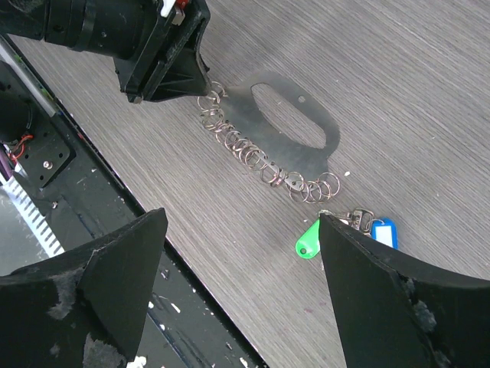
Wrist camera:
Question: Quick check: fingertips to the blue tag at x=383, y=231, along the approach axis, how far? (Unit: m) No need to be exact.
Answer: 0.06 m.

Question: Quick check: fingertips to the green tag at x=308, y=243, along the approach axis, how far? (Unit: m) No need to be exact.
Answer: 0.06 m.

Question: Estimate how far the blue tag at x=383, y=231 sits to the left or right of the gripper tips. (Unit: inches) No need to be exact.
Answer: Right by 5 in.

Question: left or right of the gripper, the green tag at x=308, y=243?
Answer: Right.

